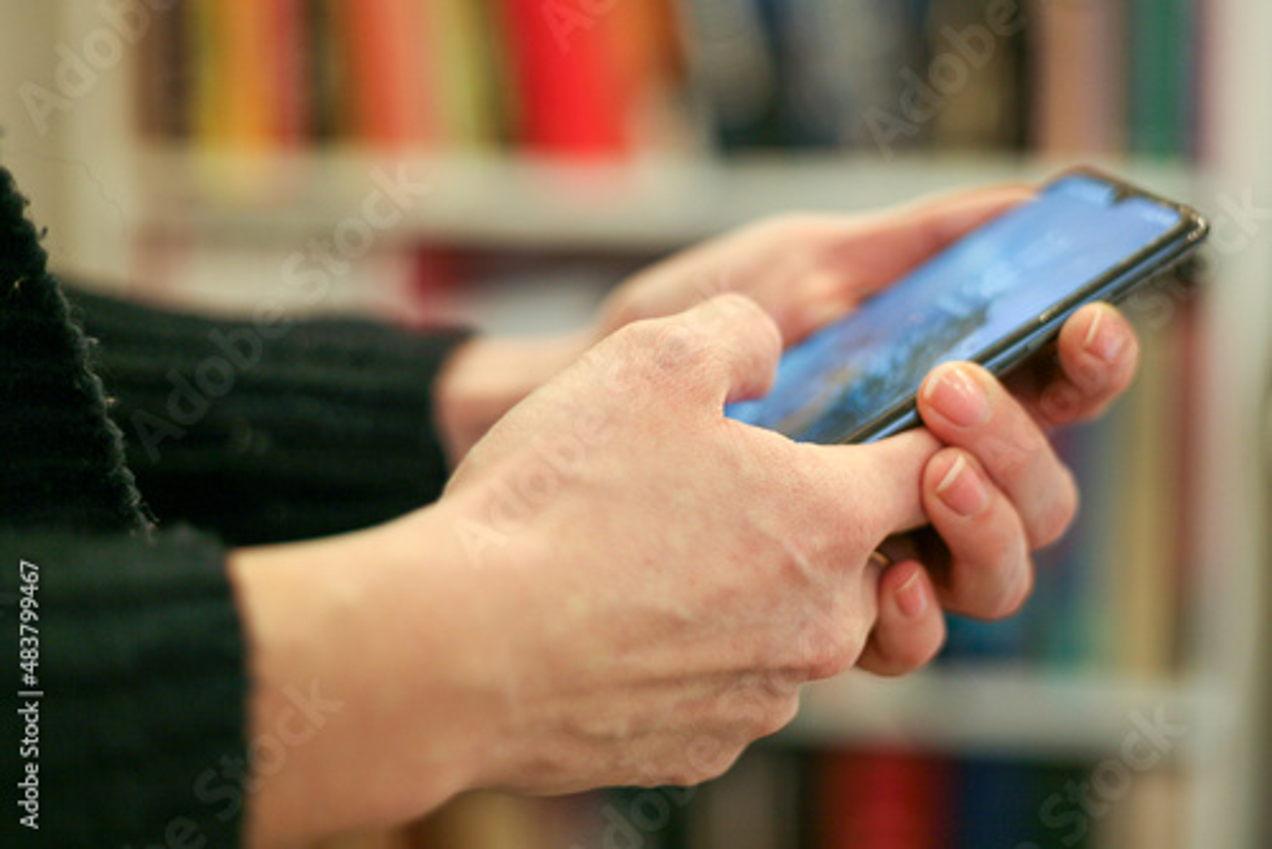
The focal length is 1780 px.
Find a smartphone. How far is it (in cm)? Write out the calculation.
Pixel: (978, 306)
Edge pixels: (749, 423), (1181, 204)
Size in the image = sqrt((1181 - 749)^2 + (423 - 204)^2) = 484 px
Actual size ≈ 10.5 cm
Depth = focal length * actual size / size in the image = 1780 * 10.5 / 484 = 38.6 cm
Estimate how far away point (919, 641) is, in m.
0.385
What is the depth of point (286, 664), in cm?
30.3
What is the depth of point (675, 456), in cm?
33.4
